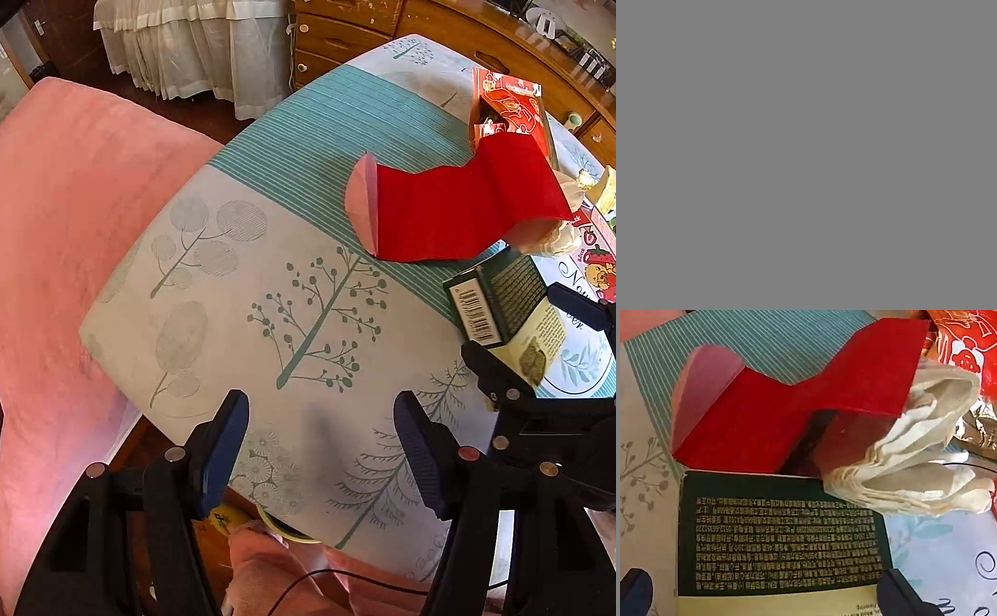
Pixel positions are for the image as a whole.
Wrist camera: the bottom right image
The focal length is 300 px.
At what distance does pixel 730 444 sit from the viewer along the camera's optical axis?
18.3 cm

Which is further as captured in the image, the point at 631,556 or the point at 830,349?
the point at 830,349

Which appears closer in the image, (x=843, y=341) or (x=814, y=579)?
(x=814, y=579)

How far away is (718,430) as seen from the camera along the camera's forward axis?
189mm

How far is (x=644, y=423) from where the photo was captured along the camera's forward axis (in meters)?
0.196

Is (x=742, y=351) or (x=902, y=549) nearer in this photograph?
(x=902, y=549)

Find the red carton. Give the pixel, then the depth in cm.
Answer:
[773, 407], 20.2 cm

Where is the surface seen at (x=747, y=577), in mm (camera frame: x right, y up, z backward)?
(-23, -45, -112)

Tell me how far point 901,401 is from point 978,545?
4.90 inches

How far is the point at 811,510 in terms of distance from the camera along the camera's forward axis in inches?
5.23

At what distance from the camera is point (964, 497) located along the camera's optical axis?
0.381 feet

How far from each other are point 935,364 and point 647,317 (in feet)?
1.933

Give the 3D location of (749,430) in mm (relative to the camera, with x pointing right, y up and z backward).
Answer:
(-37, 21, -189)

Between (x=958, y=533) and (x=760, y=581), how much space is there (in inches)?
4.96

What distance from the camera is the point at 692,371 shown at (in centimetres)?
18.0

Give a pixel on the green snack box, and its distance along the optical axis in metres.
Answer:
[768, 569], 0.115 metres

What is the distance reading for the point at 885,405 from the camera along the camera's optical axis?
3.85 inches

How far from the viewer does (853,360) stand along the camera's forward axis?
12.4 centimetres

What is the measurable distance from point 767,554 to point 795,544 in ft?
0.041
